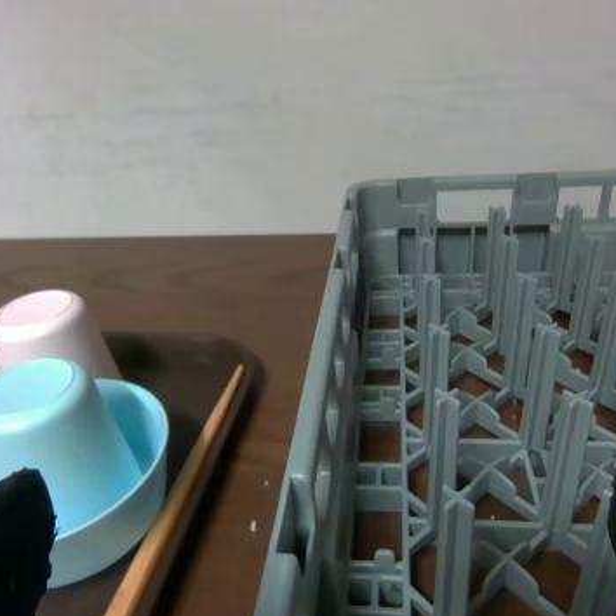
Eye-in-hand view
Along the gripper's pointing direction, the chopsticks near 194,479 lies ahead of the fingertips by 6.5 in.
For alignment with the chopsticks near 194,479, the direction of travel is left.
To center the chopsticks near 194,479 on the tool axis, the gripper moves 2.7 in left and 5.4 in down.
